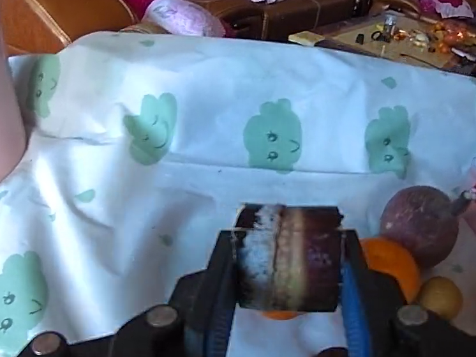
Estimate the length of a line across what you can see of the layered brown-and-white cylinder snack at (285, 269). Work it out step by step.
True size: about 3.1 cm
Edge pixels: (284, 311), (288, 205)
Size in the image = sqrt((288 - 284)^2 + (311 - 205)^2) = 106 px
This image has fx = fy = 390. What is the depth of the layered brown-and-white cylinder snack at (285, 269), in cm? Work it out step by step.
Distance from the camera = focal length * true size / size in the image = 390 * 3.1 / 106 = 11.4 cm
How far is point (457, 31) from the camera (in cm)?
201.9
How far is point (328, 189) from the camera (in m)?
0.261
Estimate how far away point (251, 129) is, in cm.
29.7
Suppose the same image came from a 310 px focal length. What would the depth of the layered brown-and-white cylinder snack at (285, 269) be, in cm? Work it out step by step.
Distance from the camera = focal length * true size / size in the image = 310 * 3.1 / 106 = 9.1 cm
